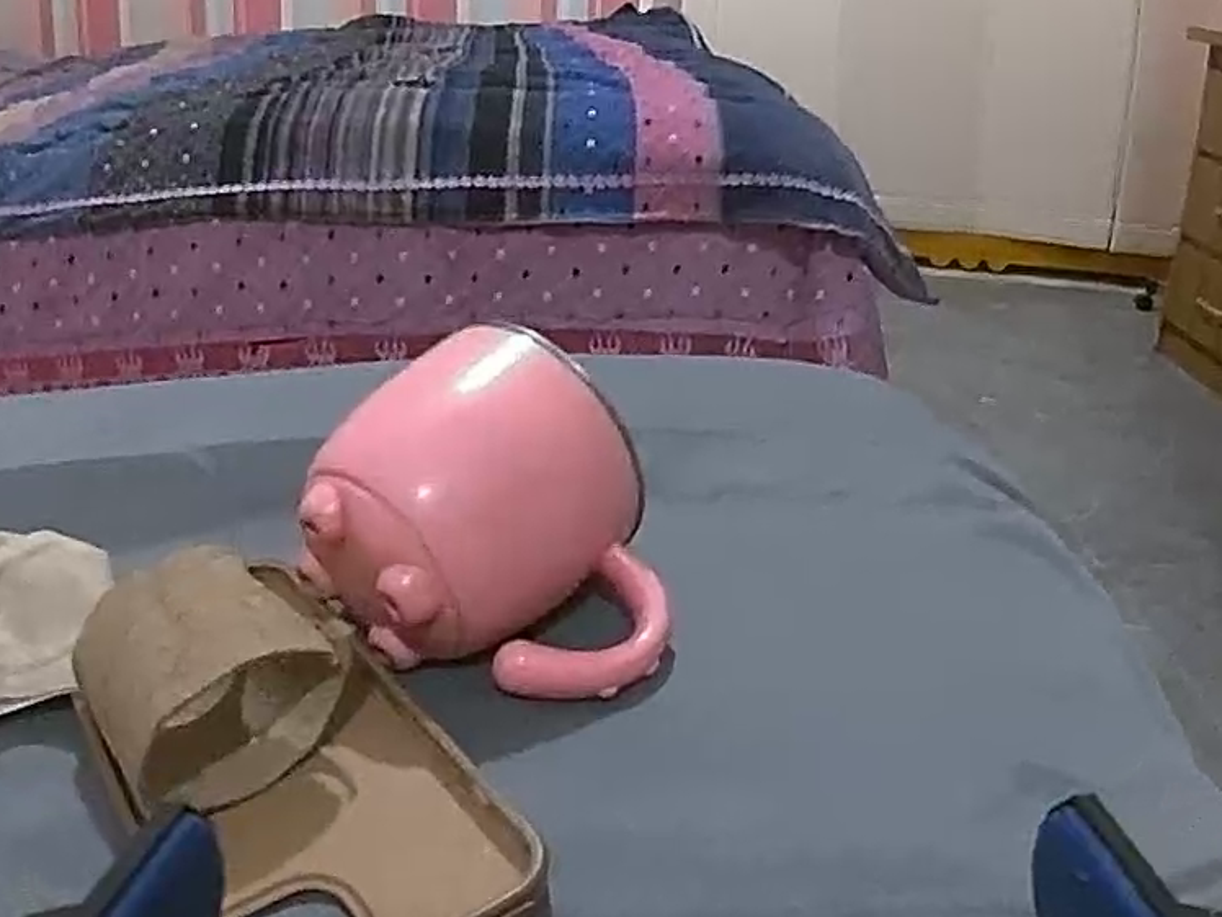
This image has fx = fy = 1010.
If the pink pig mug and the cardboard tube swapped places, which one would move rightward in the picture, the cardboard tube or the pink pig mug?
the cardboard tube
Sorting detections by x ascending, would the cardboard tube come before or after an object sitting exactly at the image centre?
before
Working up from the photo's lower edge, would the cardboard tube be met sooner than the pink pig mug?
yes
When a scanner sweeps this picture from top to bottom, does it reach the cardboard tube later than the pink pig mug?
yes
